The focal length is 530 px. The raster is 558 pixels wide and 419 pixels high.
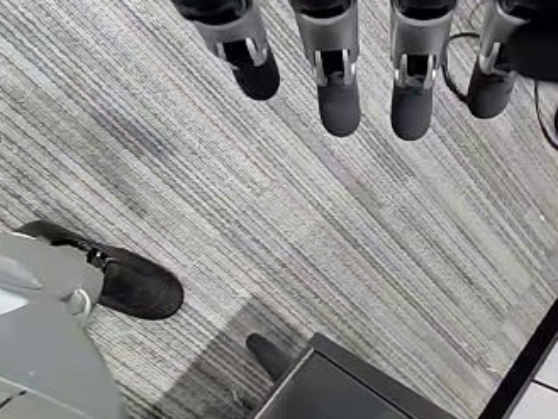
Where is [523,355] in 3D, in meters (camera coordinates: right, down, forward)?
(0.401, 0.244, 0.824)

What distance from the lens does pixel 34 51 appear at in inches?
24.61

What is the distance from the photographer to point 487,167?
76.6cm

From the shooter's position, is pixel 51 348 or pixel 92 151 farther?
pixel 92 151

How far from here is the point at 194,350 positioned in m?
0.70

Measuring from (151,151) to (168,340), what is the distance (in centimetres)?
22.8

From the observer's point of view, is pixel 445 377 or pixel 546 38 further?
pixel 445 377

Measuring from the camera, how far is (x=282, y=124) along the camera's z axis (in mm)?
684

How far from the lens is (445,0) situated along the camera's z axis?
0.375 feet

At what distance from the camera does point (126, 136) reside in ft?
2.13

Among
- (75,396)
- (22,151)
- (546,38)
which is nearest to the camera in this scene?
(546,38)

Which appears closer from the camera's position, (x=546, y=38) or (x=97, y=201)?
(x=546, y=38)

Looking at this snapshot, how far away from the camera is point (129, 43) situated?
638 mm

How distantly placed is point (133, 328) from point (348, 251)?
27.8cm

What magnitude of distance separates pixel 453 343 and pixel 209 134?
483mm

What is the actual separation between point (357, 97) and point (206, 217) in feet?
1.70

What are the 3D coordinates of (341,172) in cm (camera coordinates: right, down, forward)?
(8.4, -5.1, 71.2)

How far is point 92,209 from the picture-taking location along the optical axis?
655 mm

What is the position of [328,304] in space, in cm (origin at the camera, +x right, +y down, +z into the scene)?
(6.8, 13.1, 73.6)

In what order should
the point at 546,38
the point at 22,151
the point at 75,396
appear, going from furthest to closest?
the point at 22,151 > the point at 75,396 > the point at 546,38

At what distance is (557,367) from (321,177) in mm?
457

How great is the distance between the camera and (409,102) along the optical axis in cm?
16.4

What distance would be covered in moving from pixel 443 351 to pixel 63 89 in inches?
24.34
